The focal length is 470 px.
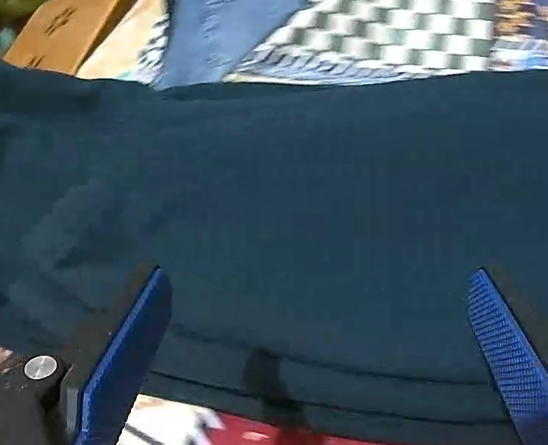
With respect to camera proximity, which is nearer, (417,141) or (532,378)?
(532,378)

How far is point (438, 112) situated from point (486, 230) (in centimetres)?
6.9

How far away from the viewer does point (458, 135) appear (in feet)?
0.696

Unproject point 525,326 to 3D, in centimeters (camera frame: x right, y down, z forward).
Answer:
(4.8, 2.2, 8.0)

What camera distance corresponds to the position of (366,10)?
319 millimetres

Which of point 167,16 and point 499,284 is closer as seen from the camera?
point 499,284

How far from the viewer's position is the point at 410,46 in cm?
31.5

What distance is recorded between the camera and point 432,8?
307mm

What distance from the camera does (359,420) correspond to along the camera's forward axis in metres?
0.164

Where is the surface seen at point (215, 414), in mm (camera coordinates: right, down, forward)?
(-26, 81, 186)

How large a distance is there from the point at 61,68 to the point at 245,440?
2.295 feet

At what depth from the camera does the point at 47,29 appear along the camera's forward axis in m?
0.806

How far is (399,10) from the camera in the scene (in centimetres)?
31.6

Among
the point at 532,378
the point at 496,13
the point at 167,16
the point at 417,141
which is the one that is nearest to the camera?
the point at 532,378

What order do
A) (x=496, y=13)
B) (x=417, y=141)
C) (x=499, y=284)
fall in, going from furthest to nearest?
(x=496, y=13) → (x=417, y=141) → (x=499, y=284)

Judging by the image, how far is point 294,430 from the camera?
0.565ft

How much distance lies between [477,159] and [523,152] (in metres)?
0.024

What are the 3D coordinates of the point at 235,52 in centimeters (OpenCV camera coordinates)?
(-3.8, -16.0, 42.6)

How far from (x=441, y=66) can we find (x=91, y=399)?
12.15 inches

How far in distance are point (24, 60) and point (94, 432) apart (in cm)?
91.7

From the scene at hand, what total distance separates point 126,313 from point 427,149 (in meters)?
0.168

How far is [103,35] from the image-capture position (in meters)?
0.717

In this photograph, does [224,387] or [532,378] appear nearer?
[532,378]
